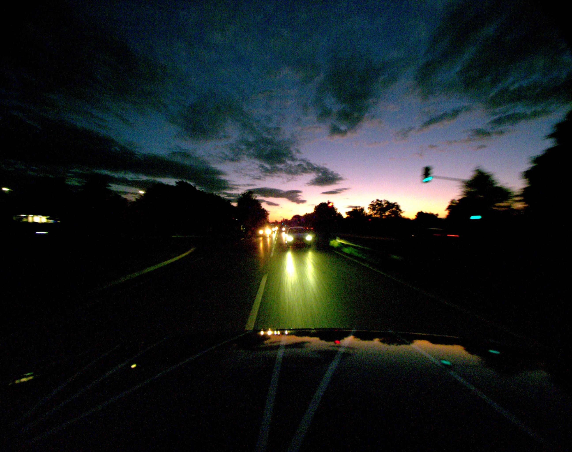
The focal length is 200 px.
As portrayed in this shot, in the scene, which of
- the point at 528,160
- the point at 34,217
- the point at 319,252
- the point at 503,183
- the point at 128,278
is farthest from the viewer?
the point at 34,217

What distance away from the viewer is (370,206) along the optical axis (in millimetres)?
72631

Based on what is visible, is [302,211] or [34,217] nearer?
[302,211]

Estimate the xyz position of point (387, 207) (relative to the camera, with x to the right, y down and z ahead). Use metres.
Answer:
(33.09, -6.81, 65.93)

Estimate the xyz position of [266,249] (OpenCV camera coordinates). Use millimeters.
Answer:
(-1440, 1510, 14066)

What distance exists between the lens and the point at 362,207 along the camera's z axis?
5089 centimetres

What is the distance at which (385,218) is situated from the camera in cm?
6855

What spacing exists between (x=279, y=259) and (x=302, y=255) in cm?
147

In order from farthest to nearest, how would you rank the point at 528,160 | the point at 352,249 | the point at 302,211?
the point at 302,211 > the point at 528,160 > the point at 352,249

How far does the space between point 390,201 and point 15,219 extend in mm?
77739

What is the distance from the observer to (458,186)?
73.6ft

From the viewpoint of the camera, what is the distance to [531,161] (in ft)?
62.9

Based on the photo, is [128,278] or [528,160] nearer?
[128,278]

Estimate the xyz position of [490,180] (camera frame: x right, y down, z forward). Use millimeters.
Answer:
(20251, -4761, 19982)

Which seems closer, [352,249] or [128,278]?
[128,278]

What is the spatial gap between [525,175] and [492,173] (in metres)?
2.35

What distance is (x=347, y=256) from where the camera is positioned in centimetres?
971

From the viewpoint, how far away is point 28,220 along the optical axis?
61029 millimetres

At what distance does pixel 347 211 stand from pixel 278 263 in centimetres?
4894

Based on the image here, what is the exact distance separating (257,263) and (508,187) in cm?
2700

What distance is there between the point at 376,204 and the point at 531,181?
5176cm

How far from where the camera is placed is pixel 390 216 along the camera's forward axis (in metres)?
64.6

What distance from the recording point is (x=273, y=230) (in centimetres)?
4701
